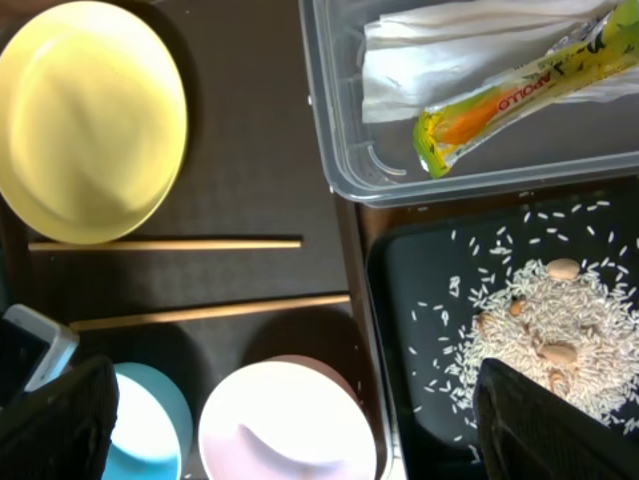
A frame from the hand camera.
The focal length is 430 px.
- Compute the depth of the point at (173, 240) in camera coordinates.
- 0.332m
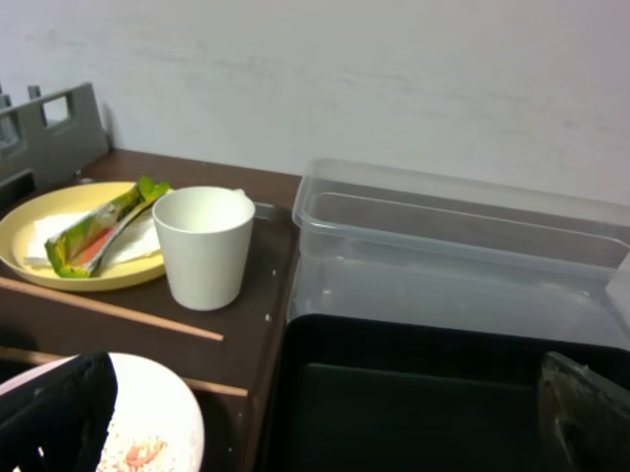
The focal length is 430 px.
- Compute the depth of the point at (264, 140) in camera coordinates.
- 0.602m
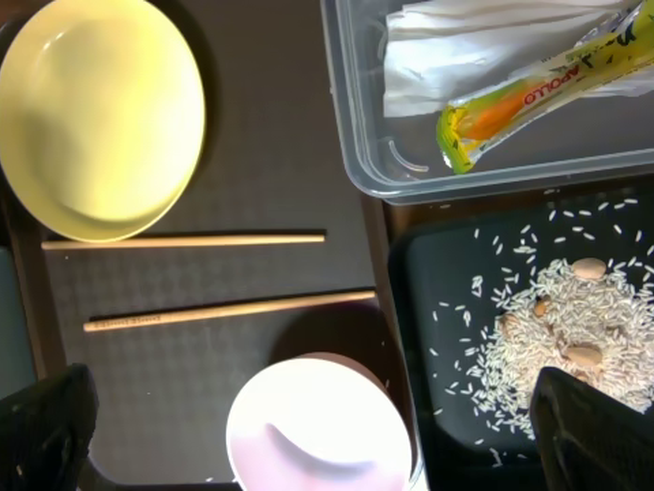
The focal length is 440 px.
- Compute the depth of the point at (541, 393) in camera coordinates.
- 0.094m
